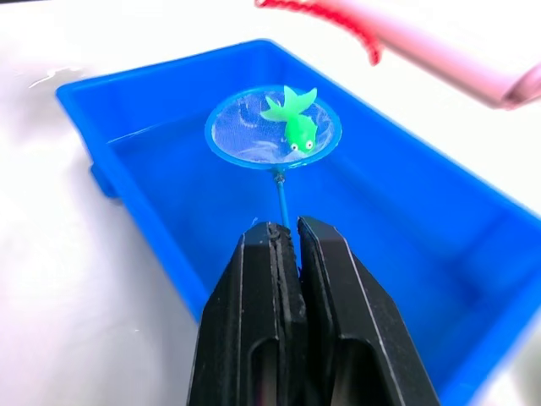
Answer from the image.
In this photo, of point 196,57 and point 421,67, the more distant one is point 421,67.
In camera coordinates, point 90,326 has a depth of 20.2 centimeters.
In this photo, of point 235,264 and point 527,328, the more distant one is point 527,328.
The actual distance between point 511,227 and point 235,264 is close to 20.3 centimeters.
